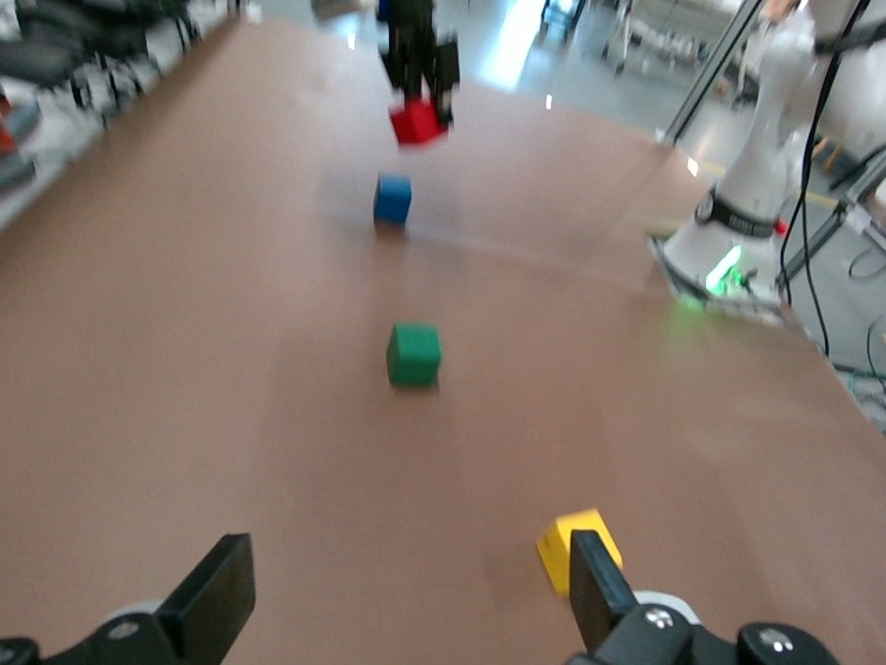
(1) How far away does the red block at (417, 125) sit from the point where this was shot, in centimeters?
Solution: About 65.3 centimeters from the camera.
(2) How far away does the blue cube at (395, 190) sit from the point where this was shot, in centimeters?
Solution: About 78.6 centimeters from the camera.
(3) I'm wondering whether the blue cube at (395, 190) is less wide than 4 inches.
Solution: yep
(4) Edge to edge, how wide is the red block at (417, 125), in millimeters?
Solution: Best guess: 53 millimeters.
